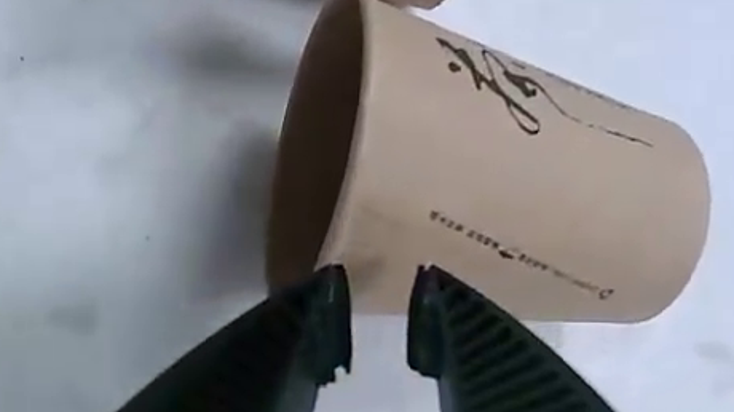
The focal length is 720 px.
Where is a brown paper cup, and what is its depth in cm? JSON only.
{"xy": [433, 149], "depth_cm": 12.8}
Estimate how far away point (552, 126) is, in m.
0.14
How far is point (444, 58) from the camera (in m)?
0.14
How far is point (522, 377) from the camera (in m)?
0.10
